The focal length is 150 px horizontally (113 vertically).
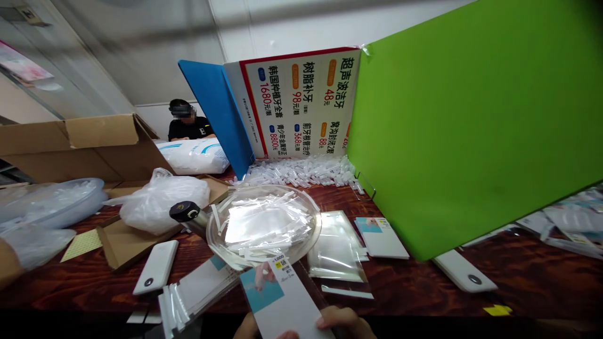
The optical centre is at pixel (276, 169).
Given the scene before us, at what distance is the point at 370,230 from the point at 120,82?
2.399m

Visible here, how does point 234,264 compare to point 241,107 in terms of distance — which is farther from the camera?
point 241,107

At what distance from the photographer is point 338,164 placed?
2.422 feet

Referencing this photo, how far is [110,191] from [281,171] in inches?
35.94

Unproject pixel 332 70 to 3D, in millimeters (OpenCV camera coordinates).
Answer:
(195, -458, 519)

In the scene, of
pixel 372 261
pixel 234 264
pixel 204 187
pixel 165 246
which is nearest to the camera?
pixel 234 264

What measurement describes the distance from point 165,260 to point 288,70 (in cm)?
90.4

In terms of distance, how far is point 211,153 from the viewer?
766 millimetres

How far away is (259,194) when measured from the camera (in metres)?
0.619

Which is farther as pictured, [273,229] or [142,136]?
[142,136]

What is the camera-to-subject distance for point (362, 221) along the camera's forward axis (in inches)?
18.44

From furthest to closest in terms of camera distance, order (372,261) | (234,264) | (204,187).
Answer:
(204,187) > (372,261) > (234,264)

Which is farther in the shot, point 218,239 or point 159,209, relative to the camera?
point 159,209

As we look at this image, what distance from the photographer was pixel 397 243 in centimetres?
40.3

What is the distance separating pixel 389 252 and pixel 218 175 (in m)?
0.804

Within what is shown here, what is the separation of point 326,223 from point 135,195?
27.47 inches

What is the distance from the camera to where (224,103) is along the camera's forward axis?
1.876 feet

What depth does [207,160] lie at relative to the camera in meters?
0.750

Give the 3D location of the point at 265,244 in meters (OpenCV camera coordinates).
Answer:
(-0.027, 0.261, 0.382)

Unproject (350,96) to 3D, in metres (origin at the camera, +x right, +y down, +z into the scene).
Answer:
(0.290, -0.375, 0.582)

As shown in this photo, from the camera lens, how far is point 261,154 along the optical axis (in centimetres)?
90.0

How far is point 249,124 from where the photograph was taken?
0.737 metres

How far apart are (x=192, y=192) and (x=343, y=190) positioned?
609 mm
